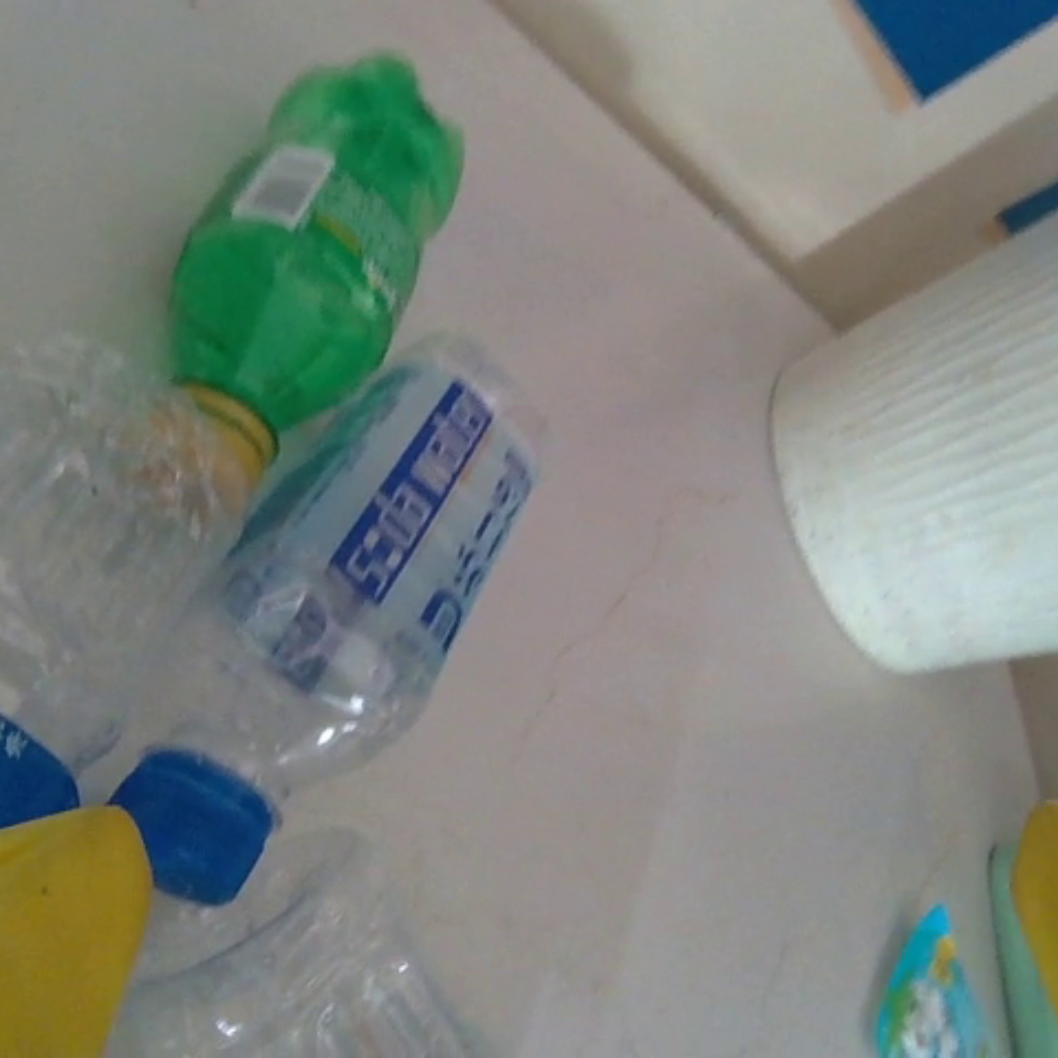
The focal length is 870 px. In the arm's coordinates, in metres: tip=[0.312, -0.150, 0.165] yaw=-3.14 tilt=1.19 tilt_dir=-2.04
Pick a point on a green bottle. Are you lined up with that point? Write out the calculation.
Green bottle: at (300, 258)
Spot straight below the gripper: (56, 938)
Gap right in the image ≈ -0.006 m (measured in the arm's xy plane; from this camera angle, the point appears right of the landing spot)
Gap up in the image ≈ 0.151 m
Image right, in the arm's axes = (cos(yaw), sin(yaw)) = (cos(-3.14), sin(-3.14)) = (-1.000, -0.002)
Image up, in the arm's axes = (-sin(yaw), cos(yaw)) = (0.002, -1.000)
Move = gap right · image right + gap up · image up = -0.006 · (-1.000, -0.002) + 0.151 · (0.002, -1.000) = (0.006, -0.151) m
Goal = tip + move = (0.312, -0.150) + (0.006, -0.151) = (0.318, -0.301) m
Length of the move = √(0.006² + (-0.151)²) = 0.151 m
Lined up (within 0.02 m)? 0.151 ≥ 0.02, so no
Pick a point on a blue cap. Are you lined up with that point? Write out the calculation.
Blue cap: at (206, 821)
Spot straight below the gripper: (56, 938)
Gap right in the image ≈ 0.007 m
Gap up in the image ≈ 0.020 m
Image right, in the arm's axes = (cos(yaw), sin(yaw)) = (cos(-3.14), sin(-3.14)) = (-1.000, -0.002)
Image up, in the arm's axes = (-sin(yaw), cos(yaw)) = (0.002, -1.000)
Move = gap right · image right + gap up · image up = 0.007 · (-1.000, -0.002) + 0.020 · (0.002, -1.000) = (-0.007, -0.020) m
Goal = tip + move = (0.312, -0.150) + (-0.007, -0.020) = (0.305, -0.170) m
Length of the move = √((-0.007)² + (-0.020)²) = 0.021 m
Lined up (within 0.02 m)? 0.021 ≥ 0.02, so no
